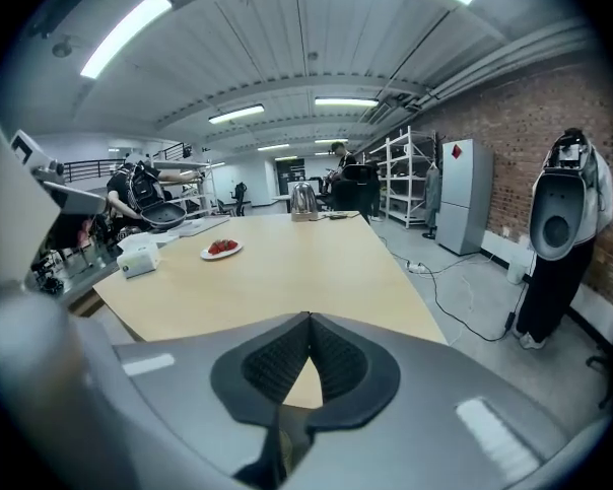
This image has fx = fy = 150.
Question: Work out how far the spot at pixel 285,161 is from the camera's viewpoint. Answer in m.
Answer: Around 4.843 m

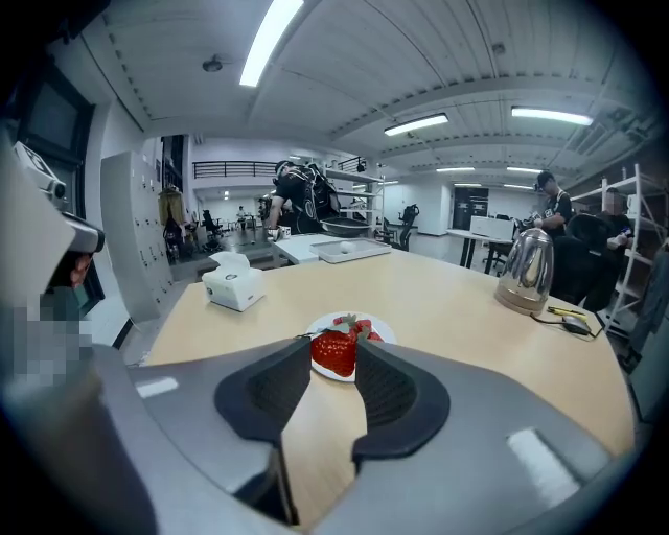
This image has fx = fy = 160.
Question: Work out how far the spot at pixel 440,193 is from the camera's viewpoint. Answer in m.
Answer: Around 4.716 m

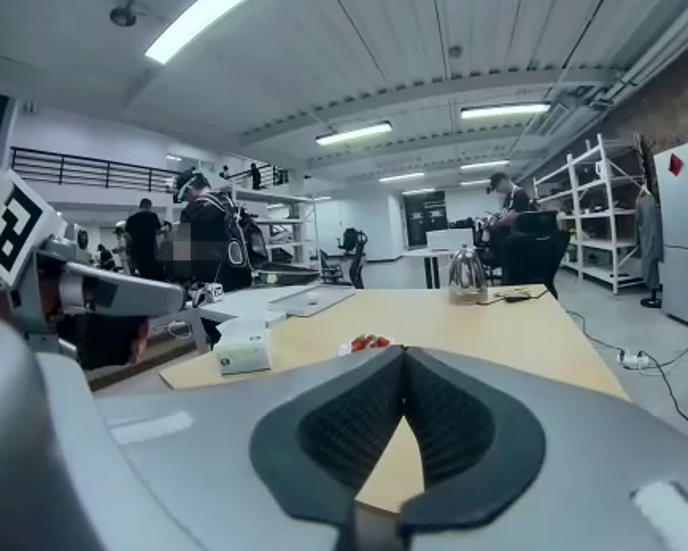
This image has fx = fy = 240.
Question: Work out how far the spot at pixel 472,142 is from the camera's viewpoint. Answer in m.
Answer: Around 3.550 m

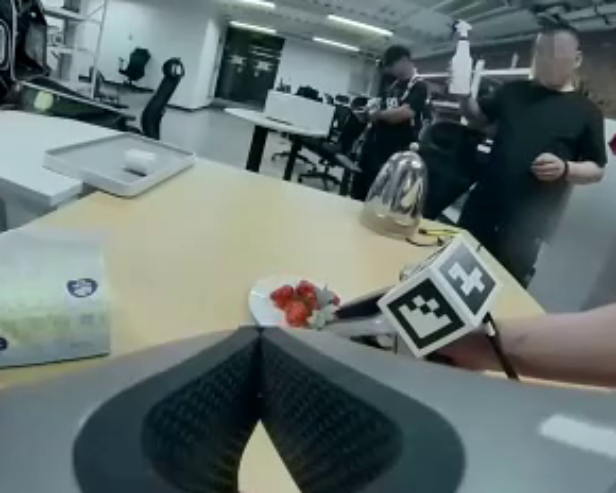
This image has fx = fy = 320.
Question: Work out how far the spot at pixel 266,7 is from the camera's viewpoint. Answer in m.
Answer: Around 4.025 m

